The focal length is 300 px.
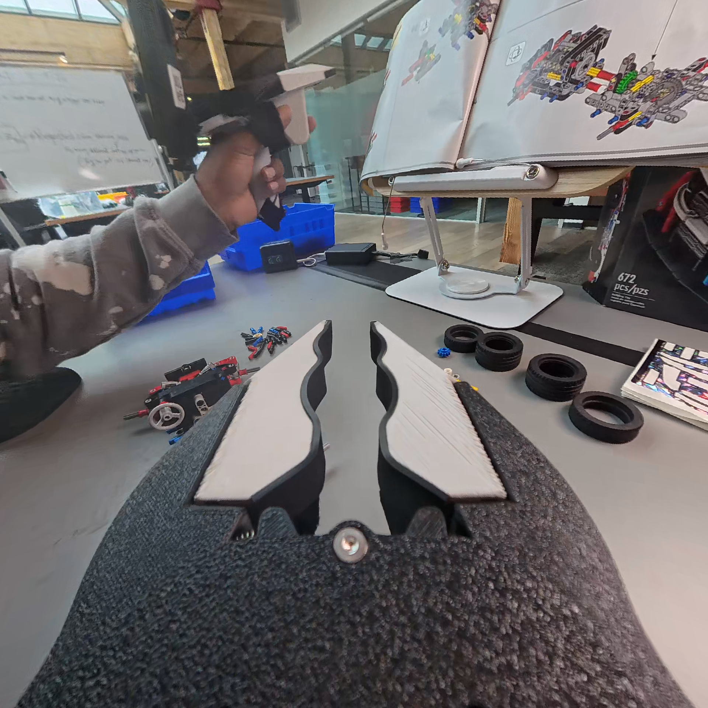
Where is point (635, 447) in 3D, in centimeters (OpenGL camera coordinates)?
(20.1, -6.6, -21.1)

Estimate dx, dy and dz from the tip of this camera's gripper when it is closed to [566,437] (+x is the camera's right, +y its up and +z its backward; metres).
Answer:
(0.161, -0.077, -0.073)

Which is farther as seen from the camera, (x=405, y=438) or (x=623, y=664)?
(x=405, y=438)

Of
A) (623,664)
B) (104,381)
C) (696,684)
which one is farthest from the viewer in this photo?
(104,381)

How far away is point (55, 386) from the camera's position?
1.139ft

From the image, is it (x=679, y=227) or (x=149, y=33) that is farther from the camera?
(x=679, y=227)

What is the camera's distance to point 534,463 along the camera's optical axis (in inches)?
2.78

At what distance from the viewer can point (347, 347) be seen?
373mm

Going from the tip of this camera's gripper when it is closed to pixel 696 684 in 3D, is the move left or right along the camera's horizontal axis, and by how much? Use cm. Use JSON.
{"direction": "right", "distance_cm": 13.9}

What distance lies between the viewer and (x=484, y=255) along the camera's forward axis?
8.970 feet

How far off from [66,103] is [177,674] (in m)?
2.78

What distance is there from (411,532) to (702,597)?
0.639 feet

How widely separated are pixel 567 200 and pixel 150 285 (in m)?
1.89

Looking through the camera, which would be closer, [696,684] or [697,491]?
[696,684]

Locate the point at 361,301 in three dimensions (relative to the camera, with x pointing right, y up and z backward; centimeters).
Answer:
(1.3, 8.5, -48.6)

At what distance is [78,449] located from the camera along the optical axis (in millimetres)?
277

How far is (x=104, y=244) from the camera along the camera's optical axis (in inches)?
11.67

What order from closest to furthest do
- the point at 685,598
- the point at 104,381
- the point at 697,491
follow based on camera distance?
the point at 685,598 < the point at 697,491 < the point at 104,381

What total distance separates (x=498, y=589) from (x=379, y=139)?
50.5cm

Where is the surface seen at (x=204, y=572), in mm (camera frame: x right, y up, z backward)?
(-24, -35, -48)

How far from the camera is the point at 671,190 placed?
294 millimetres

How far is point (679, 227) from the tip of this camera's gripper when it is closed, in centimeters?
37.5

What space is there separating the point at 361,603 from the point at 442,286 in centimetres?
47.5

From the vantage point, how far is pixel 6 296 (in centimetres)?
27.7

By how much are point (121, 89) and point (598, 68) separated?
267.5 cm

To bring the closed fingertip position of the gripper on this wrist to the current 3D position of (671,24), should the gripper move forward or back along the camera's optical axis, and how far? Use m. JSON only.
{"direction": "forward", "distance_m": 0.067}

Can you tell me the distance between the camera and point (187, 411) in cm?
25.4
